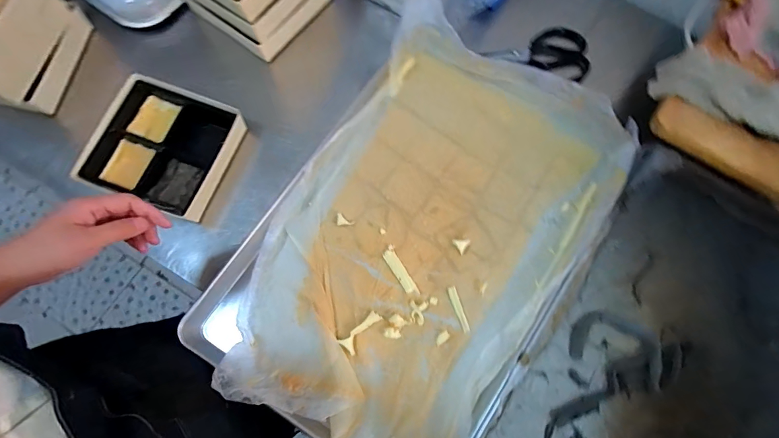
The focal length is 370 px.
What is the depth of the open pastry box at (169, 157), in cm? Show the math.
Opposite edges: (98, 123), (227, 170)
Physical span ≈ 20.2 cm
Span in the image = √((227 − 98)² + (170 − 123)²) = 137 px
Distance from the camera = focal length × physical span ÷ span in the image = 370 × 20.2 ÷ 137 = 54.6 cm
